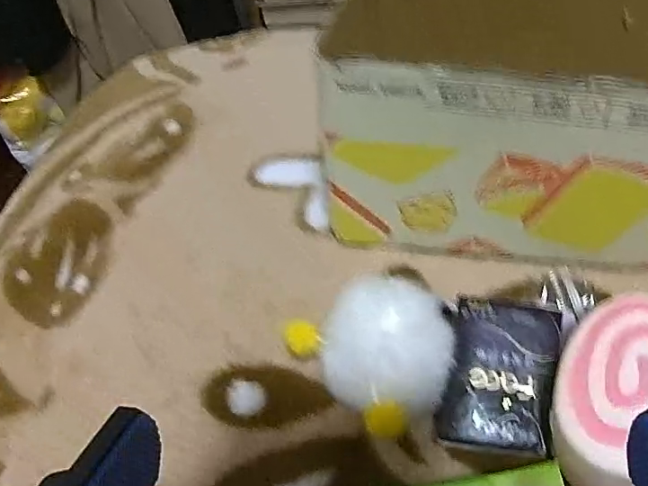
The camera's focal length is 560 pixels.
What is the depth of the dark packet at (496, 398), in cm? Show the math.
Actual size ~ 6.4 cm
Opposite edges: (490, 452), (508, 302)
Apparent size = sqrt((508 - 490)**2 + (452 - 302)**2) = 151 px
Depth = focal length * actual size / apparent size = 560 * 6.4 / 151 = 23.7 cm
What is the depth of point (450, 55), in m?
0.35
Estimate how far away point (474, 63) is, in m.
0.35
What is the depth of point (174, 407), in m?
0.24
